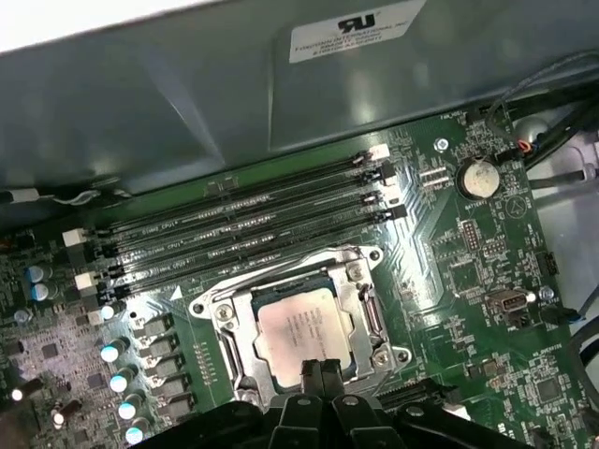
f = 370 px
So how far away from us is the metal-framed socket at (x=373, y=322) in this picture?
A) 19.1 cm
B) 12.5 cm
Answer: A
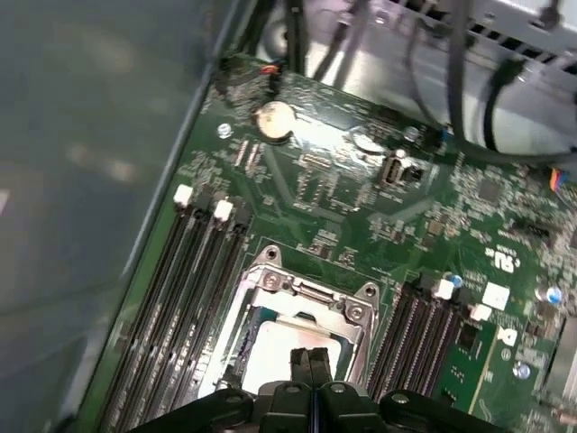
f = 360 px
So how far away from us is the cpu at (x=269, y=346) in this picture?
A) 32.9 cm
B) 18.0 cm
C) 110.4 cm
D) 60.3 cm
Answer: B
